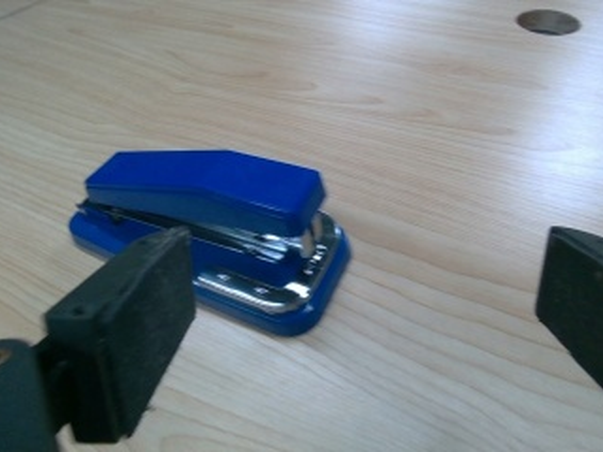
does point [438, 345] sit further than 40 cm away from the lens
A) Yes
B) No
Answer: B)
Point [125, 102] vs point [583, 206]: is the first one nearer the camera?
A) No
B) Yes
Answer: A)
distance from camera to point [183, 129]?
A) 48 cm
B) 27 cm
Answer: B)
